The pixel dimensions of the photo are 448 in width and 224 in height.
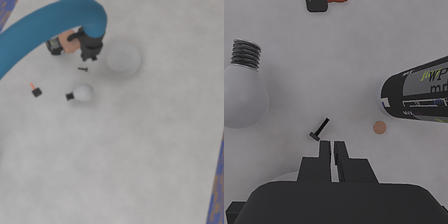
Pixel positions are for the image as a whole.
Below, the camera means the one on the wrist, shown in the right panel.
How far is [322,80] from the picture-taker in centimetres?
19.1

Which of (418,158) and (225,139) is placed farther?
(418,158)

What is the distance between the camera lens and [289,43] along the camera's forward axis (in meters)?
0.18

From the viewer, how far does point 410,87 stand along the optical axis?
0.14 m

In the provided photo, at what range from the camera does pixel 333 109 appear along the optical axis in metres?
0.20

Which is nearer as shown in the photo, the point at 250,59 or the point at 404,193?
the point at 404,193

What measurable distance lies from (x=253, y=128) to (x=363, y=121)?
0.14 m

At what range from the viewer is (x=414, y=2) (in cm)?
21.9

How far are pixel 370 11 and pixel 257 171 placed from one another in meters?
0.25

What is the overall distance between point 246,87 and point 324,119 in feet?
0.32

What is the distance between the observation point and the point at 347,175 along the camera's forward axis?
86mm

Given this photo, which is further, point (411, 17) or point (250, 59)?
point (411, 17)

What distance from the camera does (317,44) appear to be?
188 millimetres

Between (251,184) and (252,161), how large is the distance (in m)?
0.03

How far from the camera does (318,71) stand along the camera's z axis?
0.19 m

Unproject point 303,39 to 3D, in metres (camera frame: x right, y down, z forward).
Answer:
(-0.041, -0.091, 0.184)

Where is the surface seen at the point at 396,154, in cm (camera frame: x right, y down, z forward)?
(8.7, 6.1, 21.9)
